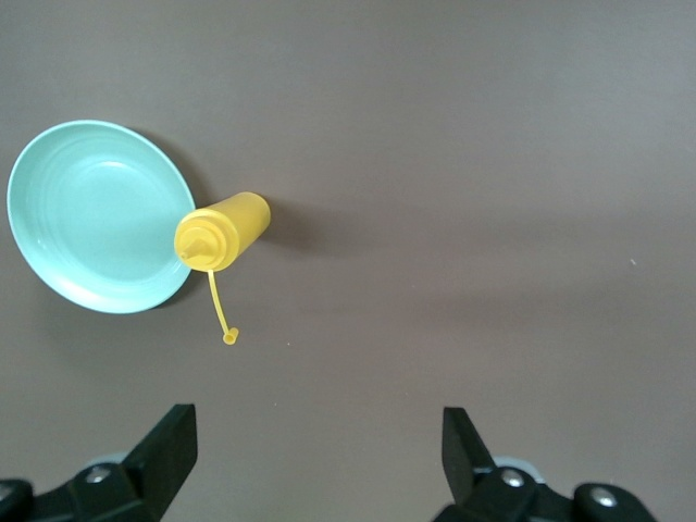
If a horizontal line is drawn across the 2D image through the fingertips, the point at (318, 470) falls below it.
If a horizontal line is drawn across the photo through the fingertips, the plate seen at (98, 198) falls above it.
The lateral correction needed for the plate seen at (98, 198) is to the left.
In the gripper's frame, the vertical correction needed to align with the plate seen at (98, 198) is 0.095 m up.
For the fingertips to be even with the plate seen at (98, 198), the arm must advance 0.292 m.
